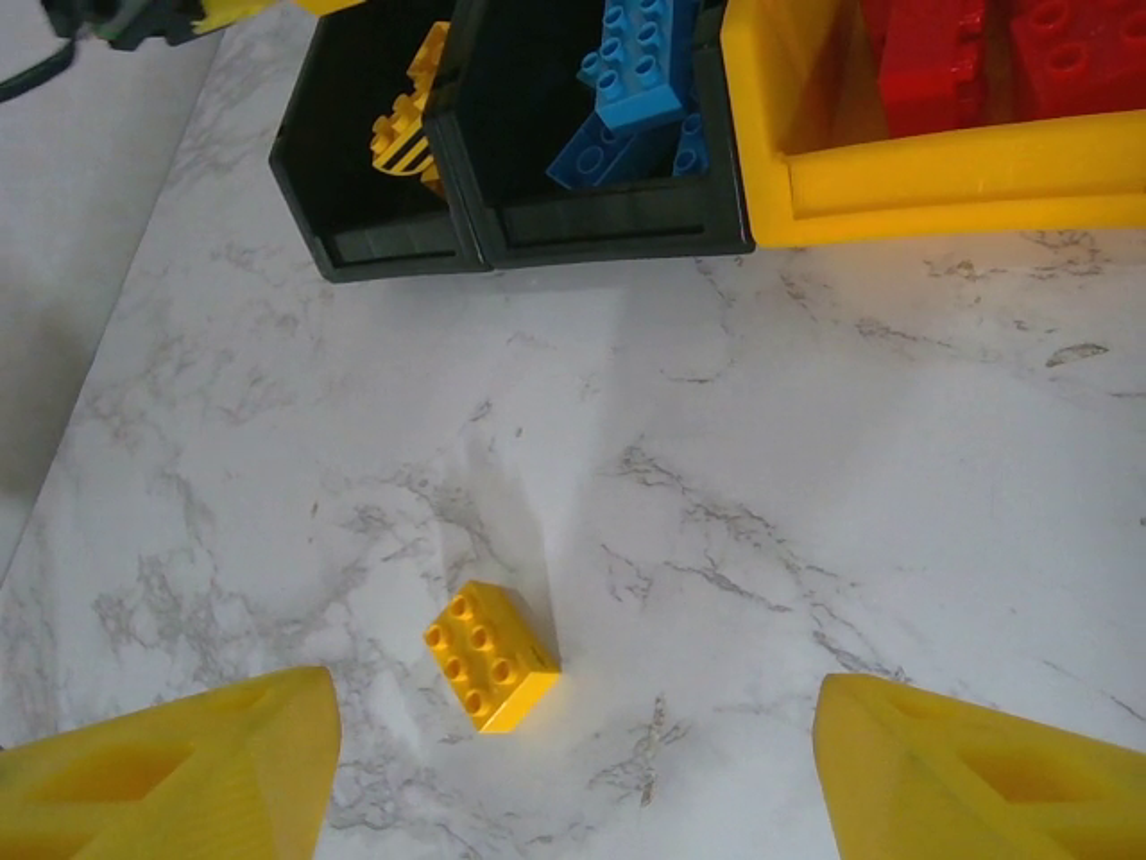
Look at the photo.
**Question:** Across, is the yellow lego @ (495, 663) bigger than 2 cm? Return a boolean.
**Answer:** true

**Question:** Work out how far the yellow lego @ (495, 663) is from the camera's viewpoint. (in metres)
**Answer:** Estimated at 0.252 m.

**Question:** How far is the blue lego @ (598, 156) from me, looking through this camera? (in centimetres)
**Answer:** Depth: 30.1 cm.

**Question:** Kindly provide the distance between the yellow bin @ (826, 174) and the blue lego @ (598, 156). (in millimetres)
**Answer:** About 115 mm apart.

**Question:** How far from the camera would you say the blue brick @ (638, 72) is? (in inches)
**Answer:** The camera is 10.4 in from the blue brick @ (638, 72).

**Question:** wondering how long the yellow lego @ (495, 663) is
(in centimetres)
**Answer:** I'd guess 5.1 cm.

